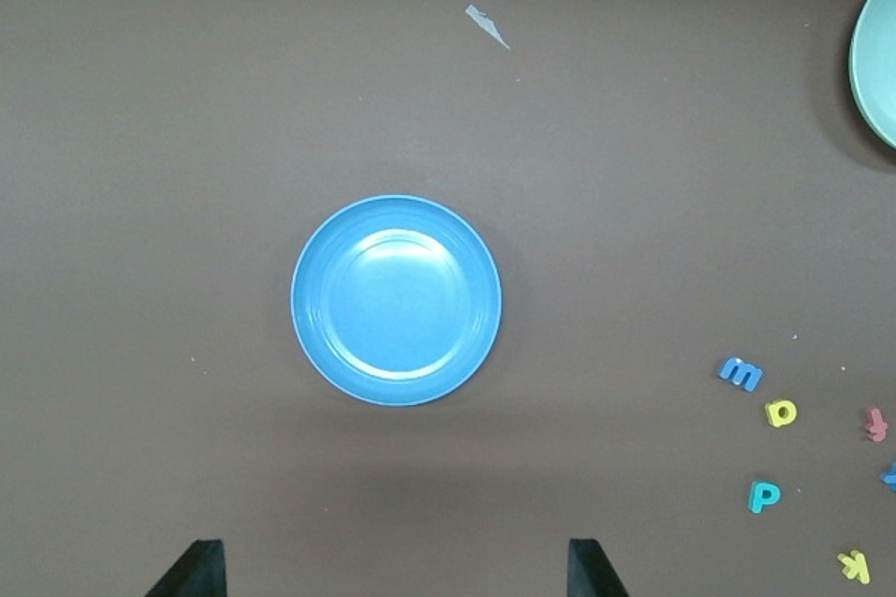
Tell me whether the jaws would still fall short of the blue plate at 395,288 once pushed 210 mm along their axis. Answer yes or no. Answer: Yes.
Vertically, in the tool's frame, how far is it from the tool tip's line to the blue plate at 395,288? Answer: Up 70 mm.
